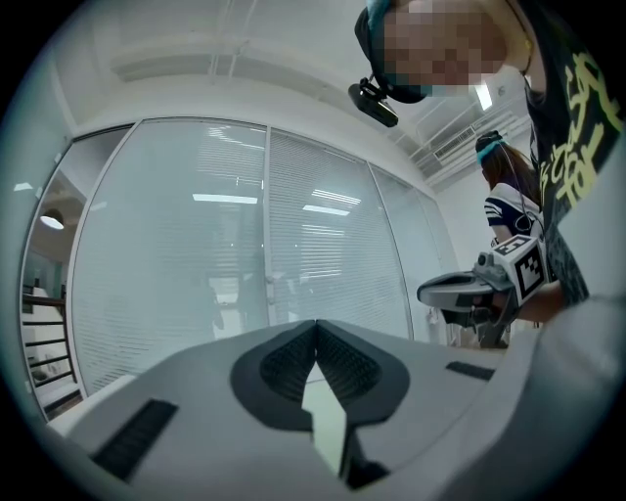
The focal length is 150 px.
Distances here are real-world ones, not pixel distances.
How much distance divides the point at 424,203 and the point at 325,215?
6.473 feet

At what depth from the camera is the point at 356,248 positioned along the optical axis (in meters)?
0.960

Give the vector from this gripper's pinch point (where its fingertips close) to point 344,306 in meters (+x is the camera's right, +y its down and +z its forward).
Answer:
(0.162, 0.272, 0.670)

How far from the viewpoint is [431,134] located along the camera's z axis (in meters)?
1.966

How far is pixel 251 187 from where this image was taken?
2.513 ft

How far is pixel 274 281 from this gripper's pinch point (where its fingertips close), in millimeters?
598

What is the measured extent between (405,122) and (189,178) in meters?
3.204

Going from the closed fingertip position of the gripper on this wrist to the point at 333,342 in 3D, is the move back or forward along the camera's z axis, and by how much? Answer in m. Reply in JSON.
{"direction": "back", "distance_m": 0.026}

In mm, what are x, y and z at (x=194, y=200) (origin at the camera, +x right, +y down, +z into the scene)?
(-599, -242, 597)

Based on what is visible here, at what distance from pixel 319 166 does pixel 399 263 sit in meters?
1.022

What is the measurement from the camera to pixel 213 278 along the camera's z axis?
0.548 meters

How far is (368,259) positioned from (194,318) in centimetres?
101.2

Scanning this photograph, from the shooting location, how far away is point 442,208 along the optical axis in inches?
88.16

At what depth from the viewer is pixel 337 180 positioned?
111.0 centimetres

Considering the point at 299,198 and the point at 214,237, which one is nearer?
the point at 214,237

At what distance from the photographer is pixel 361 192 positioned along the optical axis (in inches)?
47.12

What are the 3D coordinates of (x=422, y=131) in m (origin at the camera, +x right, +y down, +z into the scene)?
(2.033, -2.209, 1.962)

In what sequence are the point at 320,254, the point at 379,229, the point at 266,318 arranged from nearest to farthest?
1. the point at 266,318
2. the point at 320,254
3. the point at 379,229

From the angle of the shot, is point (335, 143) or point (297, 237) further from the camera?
point (335, 143)

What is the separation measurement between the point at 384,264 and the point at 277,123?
149.6 centimetres

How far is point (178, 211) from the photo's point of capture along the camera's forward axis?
0.545m

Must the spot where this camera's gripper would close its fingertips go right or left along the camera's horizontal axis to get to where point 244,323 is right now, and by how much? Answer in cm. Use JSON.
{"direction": "left", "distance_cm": 30.1}

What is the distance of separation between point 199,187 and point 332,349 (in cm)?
90.5

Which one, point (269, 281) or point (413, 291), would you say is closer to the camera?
point (269, 281)

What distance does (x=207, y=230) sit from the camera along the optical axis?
0.594 metres

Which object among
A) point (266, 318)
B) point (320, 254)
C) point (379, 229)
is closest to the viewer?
point (266, 318)

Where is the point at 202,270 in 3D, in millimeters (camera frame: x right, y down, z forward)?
(-471, 94, 535)
